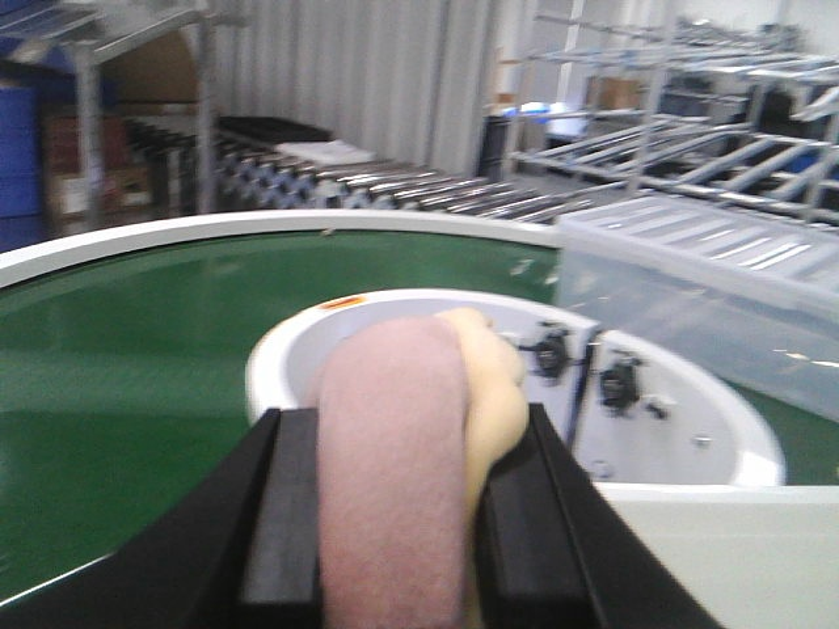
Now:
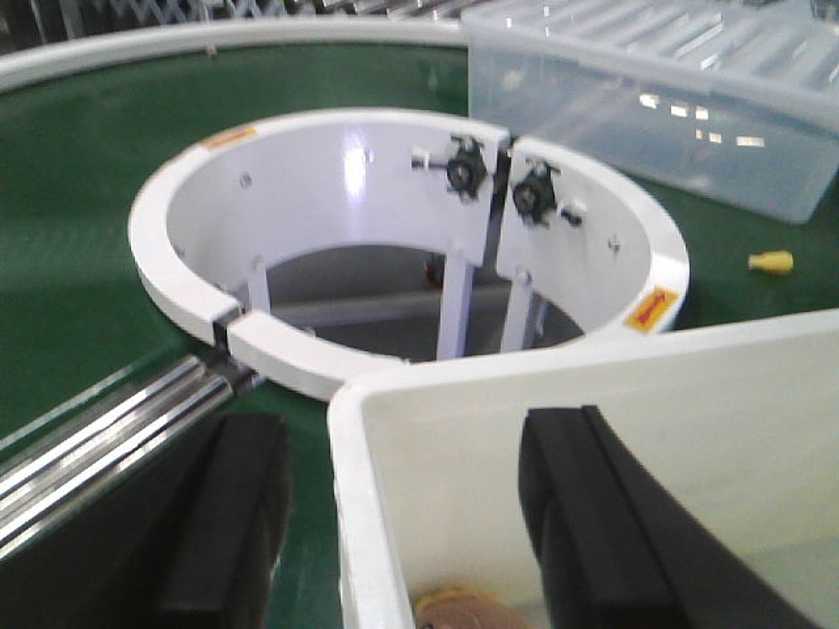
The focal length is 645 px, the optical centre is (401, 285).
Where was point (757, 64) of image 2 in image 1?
[836, 284]
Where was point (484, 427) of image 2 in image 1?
hidden
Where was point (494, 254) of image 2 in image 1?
[573, 441]
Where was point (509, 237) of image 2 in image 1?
[591, 425]
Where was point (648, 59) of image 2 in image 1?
[732, 271]
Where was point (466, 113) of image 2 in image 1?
[554, 303]
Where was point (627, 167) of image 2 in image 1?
[712, 368]
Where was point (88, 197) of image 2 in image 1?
[214, 341]
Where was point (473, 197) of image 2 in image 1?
[557, 381]
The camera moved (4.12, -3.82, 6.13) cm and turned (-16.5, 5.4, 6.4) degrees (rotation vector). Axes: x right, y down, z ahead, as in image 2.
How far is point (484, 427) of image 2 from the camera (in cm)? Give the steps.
Match in image 1: hidden, so can't triangulate
Depth ≈ 31.5 cm
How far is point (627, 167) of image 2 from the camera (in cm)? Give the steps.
Match in image 1: (712, 368)
Lens distortion: small
Corrected for the turn = (712, 368) rotated by (16.5, -5.4, -6.4) degrees = (640, 150)
Disparity in y = 150 - 167 = -17 px
Pixels from centre = 150 - 285 = -135 px
Depth = (focal length · move down - pixels from centre · move ahead) / disparity = (645 · (-3.82) - (-135) · 6.13) / (-17) = (-2463.9 - (-827.55)) / (-17) = -1636.35 / (-17) = 96.3 cm
